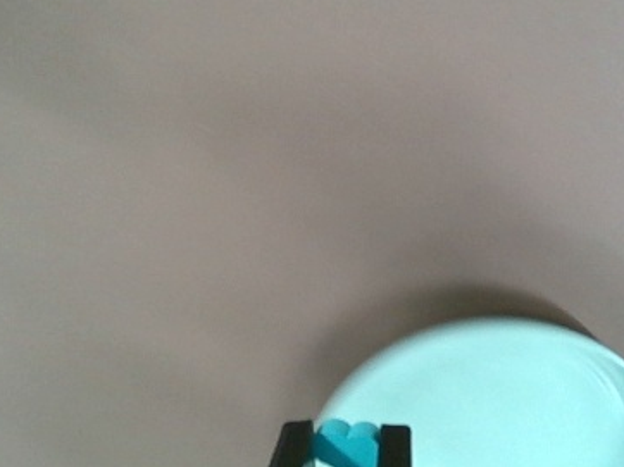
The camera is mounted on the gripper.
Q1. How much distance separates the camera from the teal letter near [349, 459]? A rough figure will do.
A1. 15cm

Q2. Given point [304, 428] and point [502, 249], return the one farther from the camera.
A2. point [502, 249]

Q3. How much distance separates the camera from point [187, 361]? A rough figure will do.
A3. 37cm

